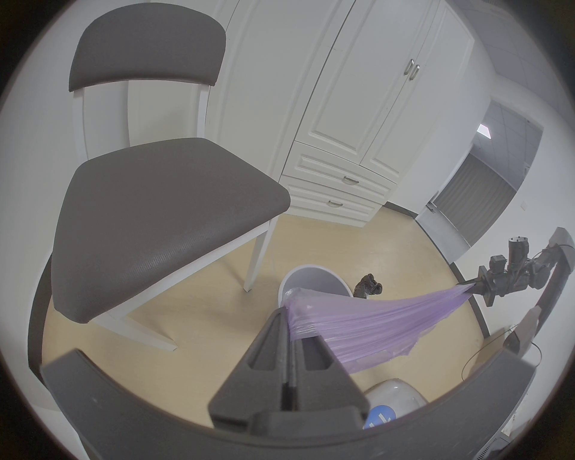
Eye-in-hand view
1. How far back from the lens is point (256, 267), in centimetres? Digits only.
44.8
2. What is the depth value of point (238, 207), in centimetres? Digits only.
21.8
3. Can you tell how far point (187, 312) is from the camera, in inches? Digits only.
16.9
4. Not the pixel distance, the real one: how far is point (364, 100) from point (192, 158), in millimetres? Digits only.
750
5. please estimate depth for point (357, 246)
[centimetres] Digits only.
101.5
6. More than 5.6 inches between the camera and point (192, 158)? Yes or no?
yes
